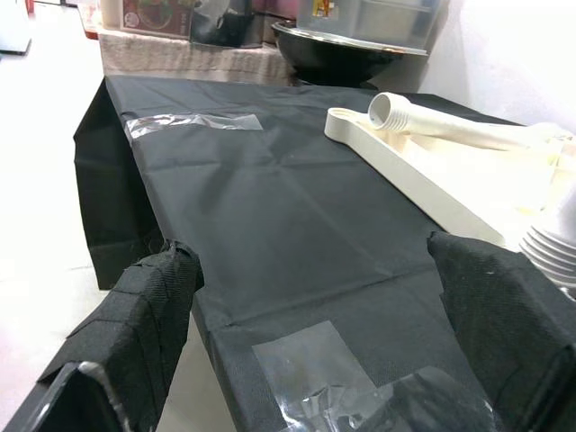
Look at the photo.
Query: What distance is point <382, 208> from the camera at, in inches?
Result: It's 14.4 inches away.
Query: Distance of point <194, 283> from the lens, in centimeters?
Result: It's 9.9 centimeters away.
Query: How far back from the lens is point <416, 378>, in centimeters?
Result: Point <416, 378> sits about 19.9 centimeters away.
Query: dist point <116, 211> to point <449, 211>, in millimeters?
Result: Just about 632 millimeters.
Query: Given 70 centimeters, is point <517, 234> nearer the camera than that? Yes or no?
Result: yes
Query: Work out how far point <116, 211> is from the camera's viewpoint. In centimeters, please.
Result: It's 73.0 centimeters away.
